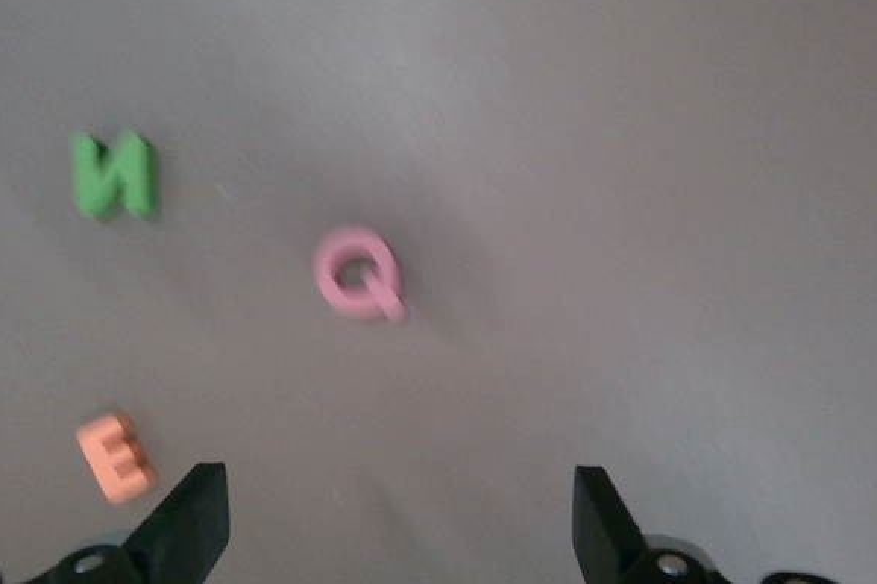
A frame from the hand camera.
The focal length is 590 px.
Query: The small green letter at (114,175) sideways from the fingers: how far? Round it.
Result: left: 12 cm
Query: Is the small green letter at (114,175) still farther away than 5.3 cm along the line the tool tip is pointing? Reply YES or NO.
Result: YES
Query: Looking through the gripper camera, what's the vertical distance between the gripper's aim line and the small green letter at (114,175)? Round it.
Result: up: 10 cm
